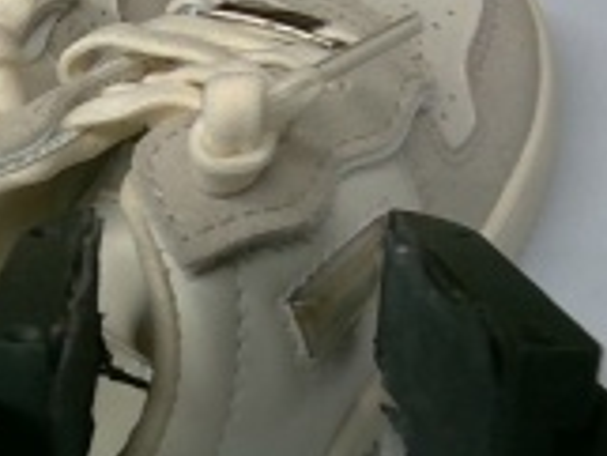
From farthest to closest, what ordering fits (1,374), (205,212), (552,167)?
(552,167) → (205,212) → (1,374)

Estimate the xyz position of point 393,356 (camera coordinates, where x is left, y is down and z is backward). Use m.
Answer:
(-0.009, 0.014, -0.092)

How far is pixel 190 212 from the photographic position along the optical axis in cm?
8.8

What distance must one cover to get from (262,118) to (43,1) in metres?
0.077

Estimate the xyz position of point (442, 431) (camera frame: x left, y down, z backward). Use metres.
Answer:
(-0.013, 0.020, -0.082)

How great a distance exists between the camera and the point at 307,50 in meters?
0.128

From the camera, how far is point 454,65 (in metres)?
0.143

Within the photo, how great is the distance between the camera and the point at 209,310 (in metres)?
0.086

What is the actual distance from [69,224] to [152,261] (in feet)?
0.042

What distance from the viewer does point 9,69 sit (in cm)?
12.7

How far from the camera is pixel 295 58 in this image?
0.405ft

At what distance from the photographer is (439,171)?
0.129m

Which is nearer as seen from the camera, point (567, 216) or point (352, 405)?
point (352, 405)

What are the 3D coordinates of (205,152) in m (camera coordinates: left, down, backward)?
(0.011, -0.008, -0.090)

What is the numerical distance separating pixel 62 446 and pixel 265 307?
1.15 inches

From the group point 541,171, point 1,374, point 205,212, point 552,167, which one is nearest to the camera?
point 1,374

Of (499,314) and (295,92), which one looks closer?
(499,314)

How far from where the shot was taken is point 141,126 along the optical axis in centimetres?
10.8

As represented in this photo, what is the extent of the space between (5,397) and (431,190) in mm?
76

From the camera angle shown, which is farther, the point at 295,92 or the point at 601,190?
the point at 601,190

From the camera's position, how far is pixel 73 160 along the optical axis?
0.111 metres

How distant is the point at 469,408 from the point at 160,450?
3.1 centimetres
